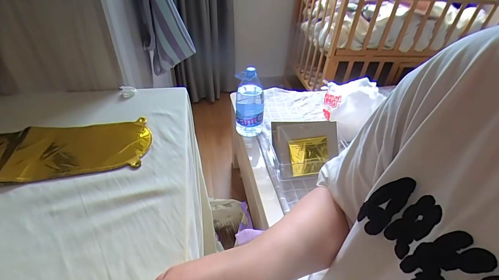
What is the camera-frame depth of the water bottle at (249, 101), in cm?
95.9
